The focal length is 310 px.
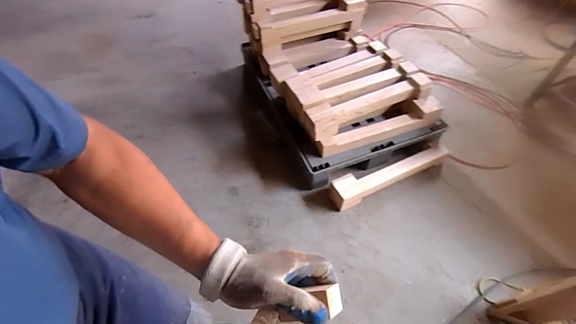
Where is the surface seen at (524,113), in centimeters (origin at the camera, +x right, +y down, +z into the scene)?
(144.6, -29.8, 188.4)

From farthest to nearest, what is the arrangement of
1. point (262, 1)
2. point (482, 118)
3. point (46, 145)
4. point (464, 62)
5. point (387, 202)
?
point (464, 62)
point (482, 118)
point (262, 1)
point (387, 202)
point (46, 145)

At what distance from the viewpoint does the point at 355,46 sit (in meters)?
1.871

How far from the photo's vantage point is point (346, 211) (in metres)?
1.411

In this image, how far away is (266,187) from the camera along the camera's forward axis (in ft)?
4.886

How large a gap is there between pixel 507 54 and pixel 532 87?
1.210ft

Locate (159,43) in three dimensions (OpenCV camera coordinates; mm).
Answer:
(-959, -887, 2286)

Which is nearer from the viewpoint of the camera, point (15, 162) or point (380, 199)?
point (15, 162)

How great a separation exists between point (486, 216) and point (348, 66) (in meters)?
0.989

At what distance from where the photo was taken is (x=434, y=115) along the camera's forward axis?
1.508m

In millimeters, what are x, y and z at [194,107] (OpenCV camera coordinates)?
(-582, -338, 1910)

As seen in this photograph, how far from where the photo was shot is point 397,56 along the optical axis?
162.8 centimetres

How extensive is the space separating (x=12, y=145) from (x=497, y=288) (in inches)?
59.52

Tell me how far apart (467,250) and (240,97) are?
143.6 centimetres

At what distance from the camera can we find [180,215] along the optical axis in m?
0.359

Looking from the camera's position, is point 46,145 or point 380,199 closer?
point 46,145

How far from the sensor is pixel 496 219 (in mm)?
1430

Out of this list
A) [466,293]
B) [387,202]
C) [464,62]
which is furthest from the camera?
[464,62]

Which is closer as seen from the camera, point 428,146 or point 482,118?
point 428,146

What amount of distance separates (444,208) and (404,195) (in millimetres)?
192

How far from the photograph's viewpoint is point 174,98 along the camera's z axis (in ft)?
6.388

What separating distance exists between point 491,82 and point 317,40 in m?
1.197

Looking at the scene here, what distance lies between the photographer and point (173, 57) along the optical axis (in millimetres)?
2236
